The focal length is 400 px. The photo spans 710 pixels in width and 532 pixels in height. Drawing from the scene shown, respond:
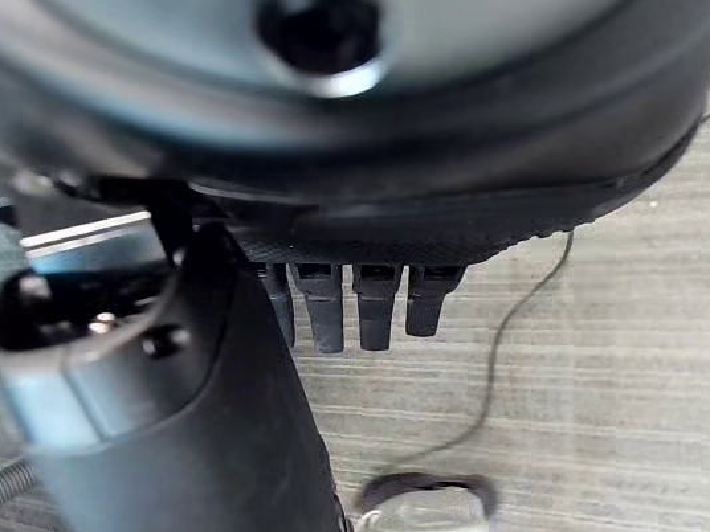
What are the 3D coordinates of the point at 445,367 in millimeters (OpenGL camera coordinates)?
(148, -166, -638)

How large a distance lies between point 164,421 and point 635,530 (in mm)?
696

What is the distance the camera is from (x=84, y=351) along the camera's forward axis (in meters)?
0.05

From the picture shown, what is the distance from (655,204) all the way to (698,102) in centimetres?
63.9

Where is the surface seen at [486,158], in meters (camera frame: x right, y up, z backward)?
(0.019, 0.015, -0.059)

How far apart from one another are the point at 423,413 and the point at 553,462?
0.649 feet

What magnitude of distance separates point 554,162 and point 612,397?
62.1 centimetres

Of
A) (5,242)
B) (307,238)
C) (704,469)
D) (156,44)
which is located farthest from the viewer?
(5,242)

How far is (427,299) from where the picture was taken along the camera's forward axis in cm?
13.5

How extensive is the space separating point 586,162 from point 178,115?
0.06 m

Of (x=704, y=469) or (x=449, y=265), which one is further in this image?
(x=704, y=469)

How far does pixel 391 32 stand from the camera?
0.05m

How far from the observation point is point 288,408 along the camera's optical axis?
0.207 ft

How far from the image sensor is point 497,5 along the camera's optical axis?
1.86 inches

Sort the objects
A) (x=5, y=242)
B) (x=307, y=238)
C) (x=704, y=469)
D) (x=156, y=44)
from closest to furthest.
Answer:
1. (x=156, y=44)
2. (x=307, y=238)
3. (x=704, y=469)
4. (x=5, y=242)

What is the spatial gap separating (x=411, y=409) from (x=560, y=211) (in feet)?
2.07

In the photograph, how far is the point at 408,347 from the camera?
0.67m

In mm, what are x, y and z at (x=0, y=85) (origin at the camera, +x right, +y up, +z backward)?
(-39, 20, -46)

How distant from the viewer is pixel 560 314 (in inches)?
23.27

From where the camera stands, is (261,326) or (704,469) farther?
(704,469)

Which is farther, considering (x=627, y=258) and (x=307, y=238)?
(x=627, y=258)

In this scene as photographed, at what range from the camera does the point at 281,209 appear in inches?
2.56

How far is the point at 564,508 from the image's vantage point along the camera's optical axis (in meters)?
0.54
